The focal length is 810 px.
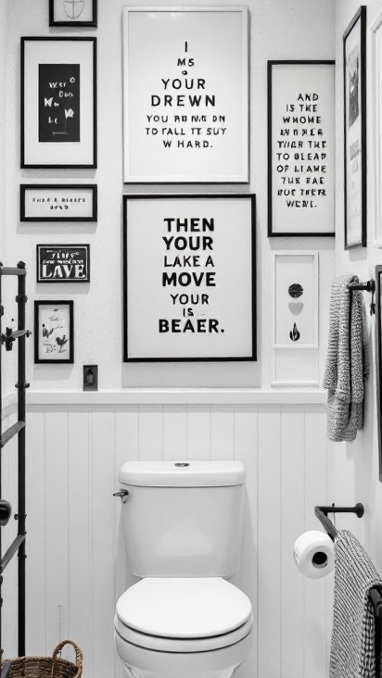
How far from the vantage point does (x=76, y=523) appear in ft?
8.67

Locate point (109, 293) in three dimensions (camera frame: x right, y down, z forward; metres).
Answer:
(-0.26, -0.15, 2.62)

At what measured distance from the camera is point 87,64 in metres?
2.56

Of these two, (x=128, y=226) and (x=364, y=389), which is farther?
(x=128, y=226)

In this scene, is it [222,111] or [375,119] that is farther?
[222,111]

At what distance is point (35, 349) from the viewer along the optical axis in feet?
8.57

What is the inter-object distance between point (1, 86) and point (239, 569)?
5.63 feet

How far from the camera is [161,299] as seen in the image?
8.59 feet

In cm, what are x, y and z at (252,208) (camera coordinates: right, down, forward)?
(20, -42, 261)

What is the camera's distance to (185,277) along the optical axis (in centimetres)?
262

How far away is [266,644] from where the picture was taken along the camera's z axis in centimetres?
268

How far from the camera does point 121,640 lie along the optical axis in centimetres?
210

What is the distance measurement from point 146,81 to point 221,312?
0.79 metres

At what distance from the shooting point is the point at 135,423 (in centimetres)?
263

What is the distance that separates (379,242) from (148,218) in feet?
3.09

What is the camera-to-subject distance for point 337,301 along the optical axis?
2.21 metres

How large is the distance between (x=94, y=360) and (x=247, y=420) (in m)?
0.53

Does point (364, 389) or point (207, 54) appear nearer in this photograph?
point (364, 389)

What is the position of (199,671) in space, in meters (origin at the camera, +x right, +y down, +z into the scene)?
(0.02, 0.81, 2.01)

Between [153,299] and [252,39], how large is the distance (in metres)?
0.91

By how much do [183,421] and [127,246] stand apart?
59 cm
